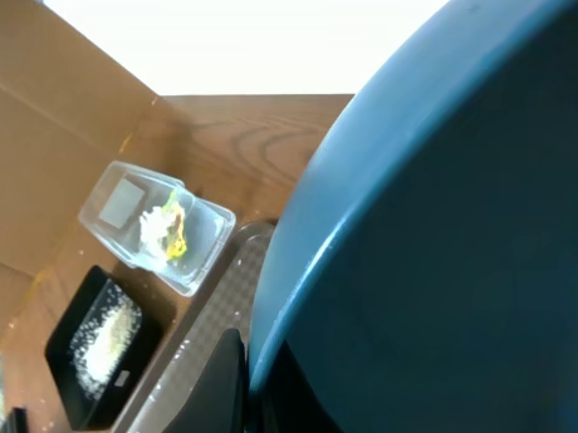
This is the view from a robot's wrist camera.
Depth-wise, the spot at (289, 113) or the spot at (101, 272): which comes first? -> spot at (289, 113)
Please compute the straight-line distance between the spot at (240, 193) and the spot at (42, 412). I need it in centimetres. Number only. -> 54.0
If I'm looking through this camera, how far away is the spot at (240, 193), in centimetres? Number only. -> 61.8
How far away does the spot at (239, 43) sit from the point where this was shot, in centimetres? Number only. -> 59.9
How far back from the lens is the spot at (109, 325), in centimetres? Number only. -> 67.2
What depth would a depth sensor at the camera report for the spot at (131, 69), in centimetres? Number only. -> 103.2
